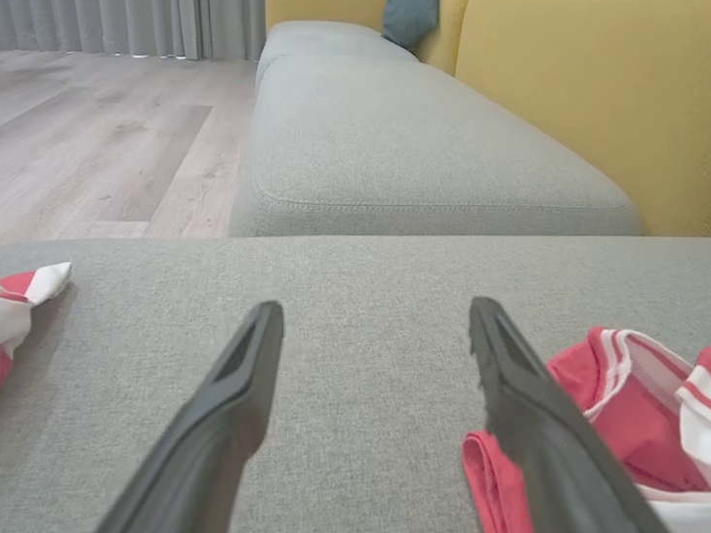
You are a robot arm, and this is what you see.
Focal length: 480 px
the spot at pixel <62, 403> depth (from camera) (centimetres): 23.7
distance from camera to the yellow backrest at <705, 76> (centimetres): 59.4
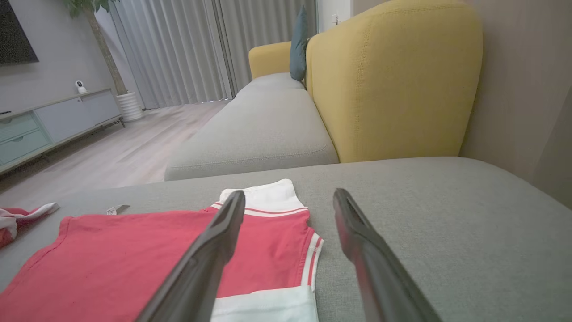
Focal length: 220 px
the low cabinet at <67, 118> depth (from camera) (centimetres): 207.4
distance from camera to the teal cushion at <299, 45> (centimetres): 165.7
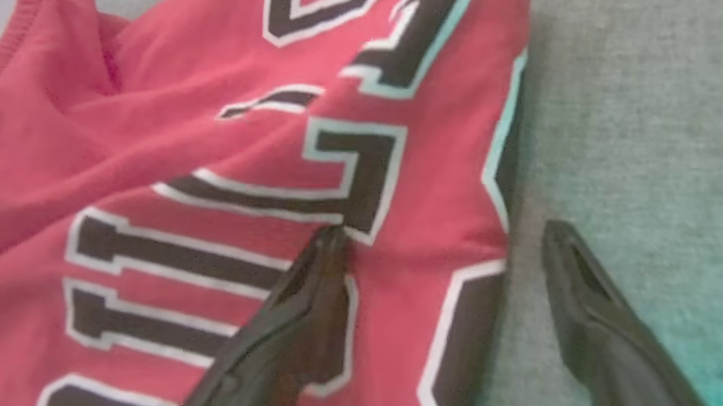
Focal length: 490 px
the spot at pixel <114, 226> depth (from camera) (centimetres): 10.6
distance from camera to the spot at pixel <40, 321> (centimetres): 10.9
